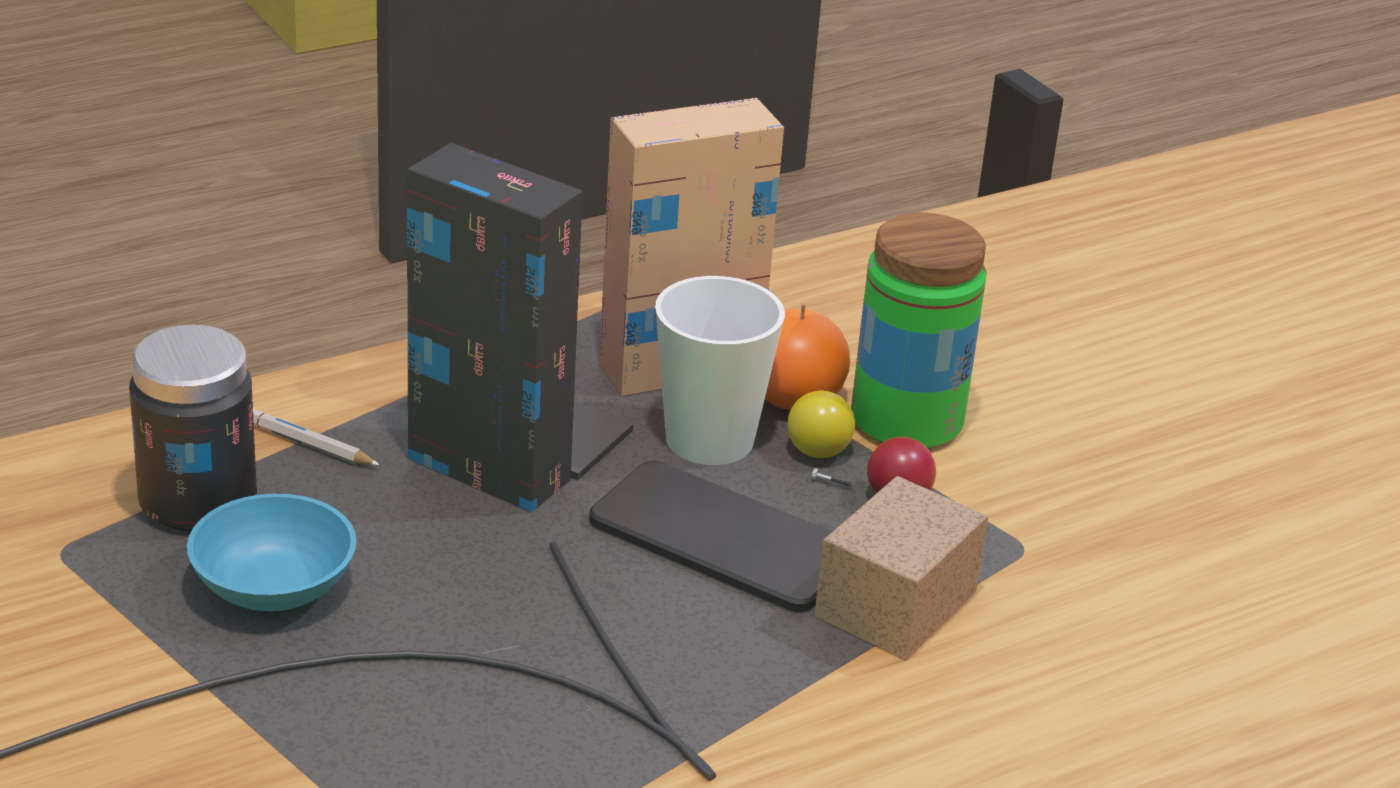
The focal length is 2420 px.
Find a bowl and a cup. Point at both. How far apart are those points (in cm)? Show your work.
Bowl: at (271, 550), depth ≈ 131.6 cm
Cup: at (715, 372), depth ≈ 137.3 cm
Difference across the image ≈ 26.1 cm
Depth difference = 137.3 − 131.6 = 5.7 cm
Distance = √(difference across the image² + depth difference²) = √(26.1² + 5.7²) = 26.7 cm
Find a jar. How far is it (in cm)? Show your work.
Pixel: (919, 328)
Opposite edges: (907, 436), (933, 213)
Size in the image = √((933 − 907)² + (436 − 213)²) = 225 px
Real size ≈ 13.3 cm
Depth = focal length × real size / size in the image = 2420 × 13.3 / 225 = 143.0 cm
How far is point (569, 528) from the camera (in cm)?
135.8
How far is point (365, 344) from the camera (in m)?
2.659
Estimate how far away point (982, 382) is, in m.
1.513
